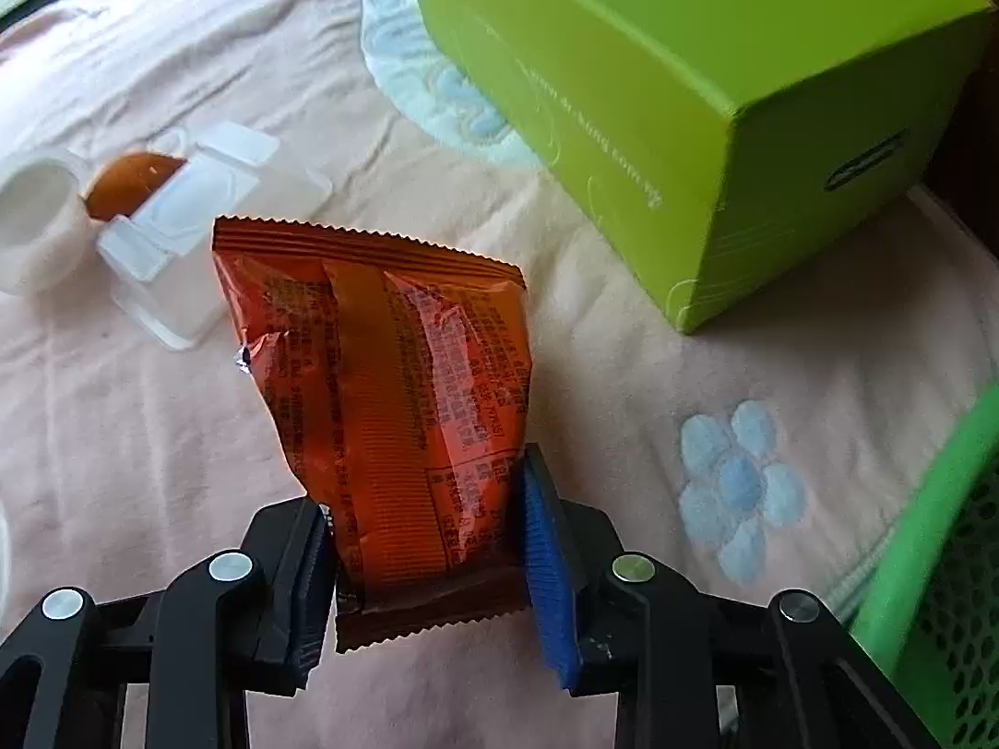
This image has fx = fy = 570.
Would the lime green box located at <731, 63> sit on the right once the photo is rotated through 180 degrees?
A. no B. yes
A

Which border of the image, right or left, is nearer to the lime green box located at <731, 63>?
A. right B. left
A

